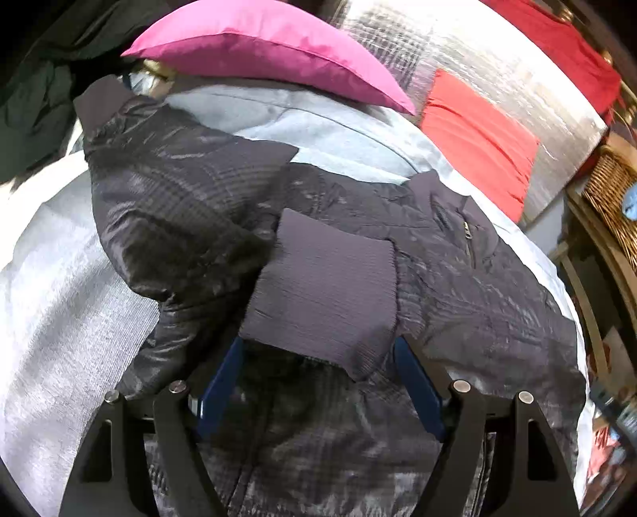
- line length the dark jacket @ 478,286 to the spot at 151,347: 0.272 m
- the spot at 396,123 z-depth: 0.346 m
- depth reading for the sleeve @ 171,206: 0.104 m
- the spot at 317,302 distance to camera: 0.134 m
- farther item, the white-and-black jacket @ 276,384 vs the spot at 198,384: Not in view
